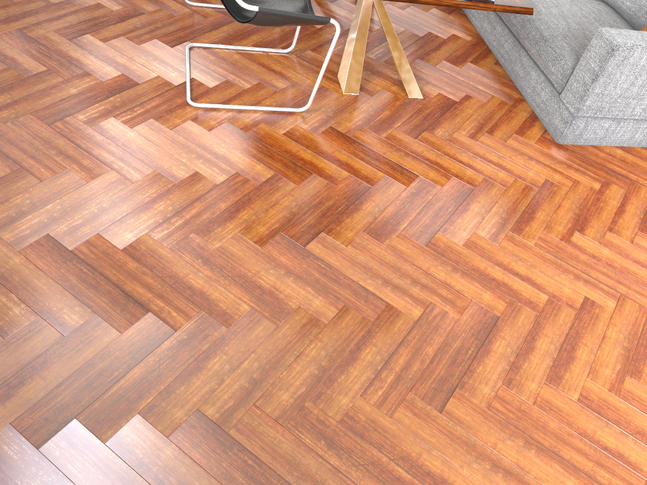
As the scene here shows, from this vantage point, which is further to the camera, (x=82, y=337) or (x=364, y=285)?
(x=364, y=285)

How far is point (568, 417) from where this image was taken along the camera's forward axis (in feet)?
6.90

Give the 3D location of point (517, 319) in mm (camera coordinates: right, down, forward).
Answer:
(825, 275, 2387)

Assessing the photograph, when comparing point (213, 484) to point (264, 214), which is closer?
point (213, 484)

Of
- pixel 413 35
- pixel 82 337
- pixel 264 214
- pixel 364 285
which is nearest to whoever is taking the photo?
pixel 82 337

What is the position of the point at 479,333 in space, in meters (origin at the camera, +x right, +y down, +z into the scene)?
(0.64, 0.32, 2.30)

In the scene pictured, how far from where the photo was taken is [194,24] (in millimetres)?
3591

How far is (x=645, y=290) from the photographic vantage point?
2645mm

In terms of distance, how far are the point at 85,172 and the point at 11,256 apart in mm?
544

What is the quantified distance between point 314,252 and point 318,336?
44 cm

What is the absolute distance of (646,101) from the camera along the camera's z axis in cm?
325

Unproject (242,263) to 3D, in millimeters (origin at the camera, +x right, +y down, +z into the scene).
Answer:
(-335, 35, 2333)

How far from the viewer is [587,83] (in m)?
3.12

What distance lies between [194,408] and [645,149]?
125 inches

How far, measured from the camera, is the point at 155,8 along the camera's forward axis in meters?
3.65

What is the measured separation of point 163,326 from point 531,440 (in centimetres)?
140

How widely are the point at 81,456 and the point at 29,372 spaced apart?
36 centimetres

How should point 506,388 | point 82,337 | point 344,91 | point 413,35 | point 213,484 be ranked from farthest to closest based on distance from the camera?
point 413,35, point 344,91, point 506,388, point 82,337, point 213,484

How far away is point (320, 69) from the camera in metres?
3.49

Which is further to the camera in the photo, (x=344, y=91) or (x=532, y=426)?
(x=344, y=91)

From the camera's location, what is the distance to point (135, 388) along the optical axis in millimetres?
1885

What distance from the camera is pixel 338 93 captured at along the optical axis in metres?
3.34

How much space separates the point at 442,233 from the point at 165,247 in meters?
1.27
